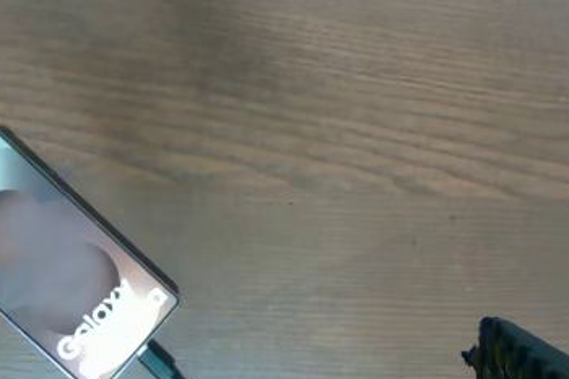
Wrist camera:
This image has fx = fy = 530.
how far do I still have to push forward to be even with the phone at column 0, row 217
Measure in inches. About 8.2 inches
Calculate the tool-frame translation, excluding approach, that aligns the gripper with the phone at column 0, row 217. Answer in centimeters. 15.2 centimeters left, 10.4 centimeters down
